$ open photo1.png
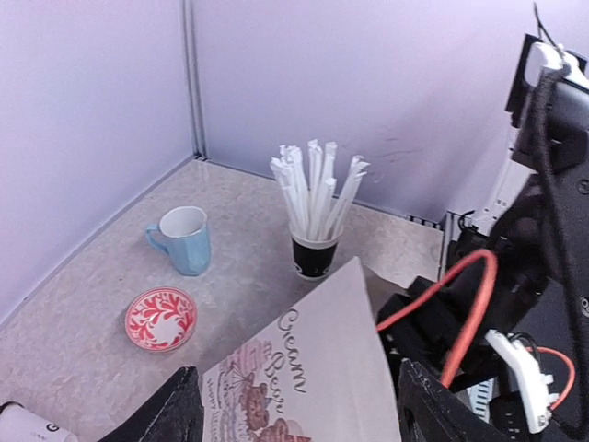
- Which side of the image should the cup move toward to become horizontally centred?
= right
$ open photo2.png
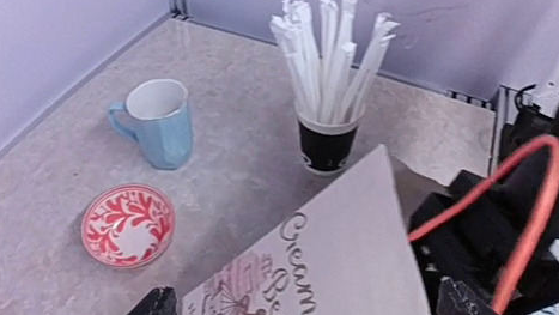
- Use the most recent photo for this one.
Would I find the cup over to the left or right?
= left
